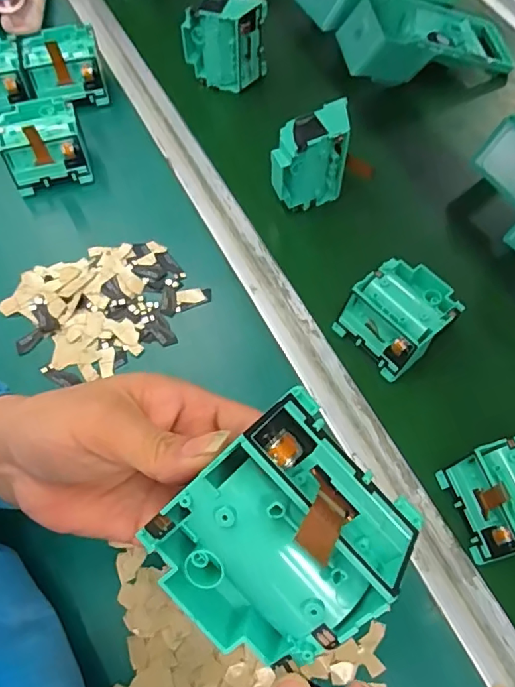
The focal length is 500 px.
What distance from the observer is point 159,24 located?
698 millimetres

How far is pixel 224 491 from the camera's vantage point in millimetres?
164

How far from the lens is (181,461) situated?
174mm

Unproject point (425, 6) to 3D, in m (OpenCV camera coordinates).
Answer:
(0.187, -0.364, 0.622)

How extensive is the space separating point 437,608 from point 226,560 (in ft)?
0.76

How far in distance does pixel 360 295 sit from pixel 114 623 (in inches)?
12.09

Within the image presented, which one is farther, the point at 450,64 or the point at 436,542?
the point at 450,64

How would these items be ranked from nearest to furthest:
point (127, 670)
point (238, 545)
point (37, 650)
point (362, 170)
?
point (238, 545) → point (37, 650) → point (127, 670) → point (362, 170)

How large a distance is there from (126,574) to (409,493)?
0.702ft

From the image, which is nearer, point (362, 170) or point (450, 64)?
point (362, 170)

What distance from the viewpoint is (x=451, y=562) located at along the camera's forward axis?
333 millimetres

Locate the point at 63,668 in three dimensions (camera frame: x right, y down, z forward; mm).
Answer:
(-109, 183, 259)

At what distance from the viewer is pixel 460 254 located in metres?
0.49

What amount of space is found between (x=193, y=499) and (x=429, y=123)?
54.8cm

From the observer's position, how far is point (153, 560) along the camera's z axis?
340mm

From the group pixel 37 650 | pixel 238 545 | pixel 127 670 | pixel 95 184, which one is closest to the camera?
pixel 238 545

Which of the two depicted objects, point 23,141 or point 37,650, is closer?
point 37,650

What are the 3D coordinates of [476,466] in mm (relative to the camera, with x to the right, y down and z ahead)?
(161, 92, 358)

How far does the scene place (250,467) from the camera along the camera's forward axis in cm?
16.9

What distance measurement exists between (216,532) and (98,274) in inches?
13.70

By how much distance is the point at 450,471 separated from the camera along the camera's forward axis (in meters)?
0.36

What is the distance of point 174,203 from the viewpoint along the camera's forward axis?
20.78 inches

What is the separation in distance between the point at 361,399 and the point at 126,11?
1.971ft
